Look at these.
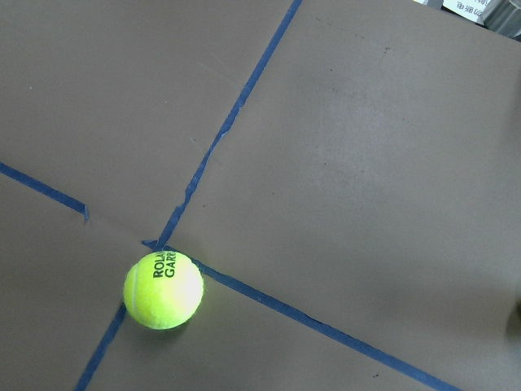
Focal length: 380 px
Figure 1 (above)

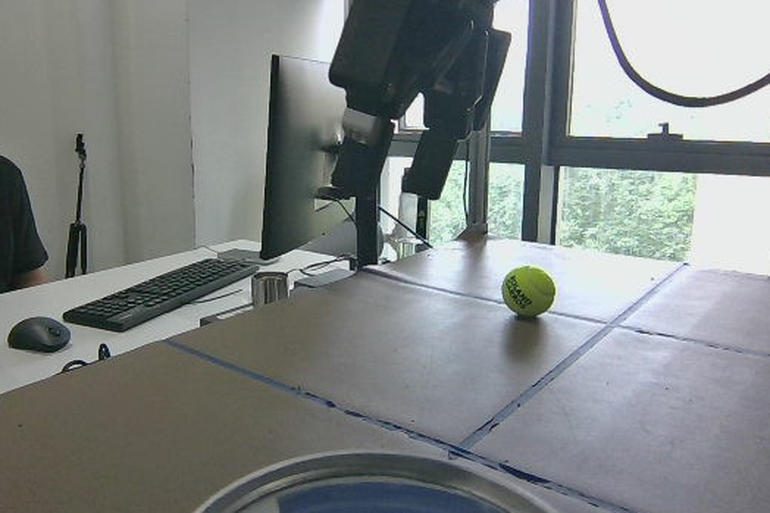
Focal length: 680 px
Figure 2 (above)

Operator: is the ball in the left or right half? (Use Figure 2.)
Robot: right
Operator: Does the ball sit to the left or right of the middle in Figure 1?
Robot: left
